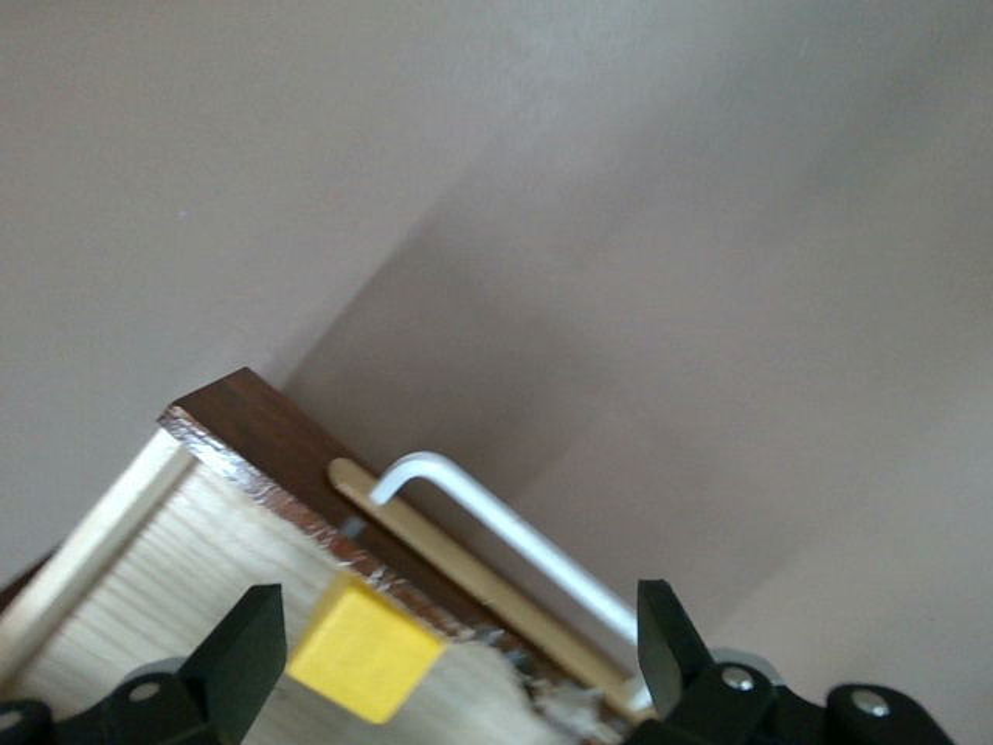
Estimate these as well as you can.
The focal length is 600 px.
Query: From the wrist camera view, how far is the block @ (366, 651) from the fingertips? [centimeters]
Result: 10.0 cm
Query: Which way to the handle @ (497, 520) from the tool tip, left or right?
Result: right
Query: how far till the fingertips are even with the handle @ (497, 520)
[centimeters]
Result: 9.6 cm
